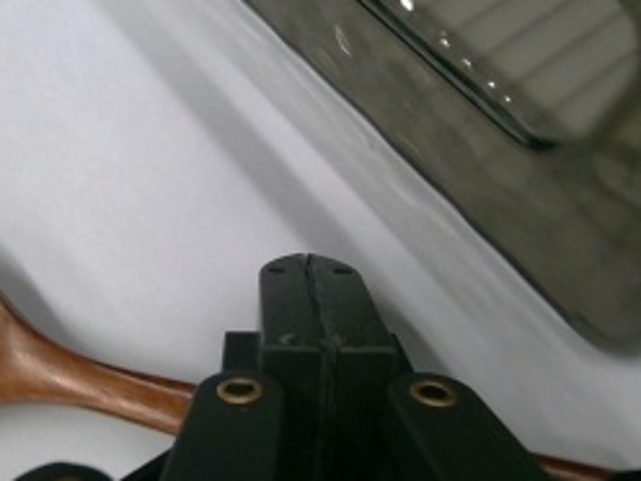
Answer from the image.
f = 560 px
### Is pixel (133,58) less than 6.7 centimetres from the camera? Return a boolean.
false

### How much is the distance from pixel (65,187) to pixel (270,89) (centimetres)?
5.4 centimetres

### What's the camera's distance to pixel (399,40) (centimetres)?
10.7 centimetres

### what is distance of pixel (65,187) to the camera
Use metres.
0.122 metres

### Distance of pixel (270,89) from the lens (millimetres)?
136 millimetres

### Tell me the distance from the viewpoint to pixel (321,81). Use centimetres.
13.8 centimetres

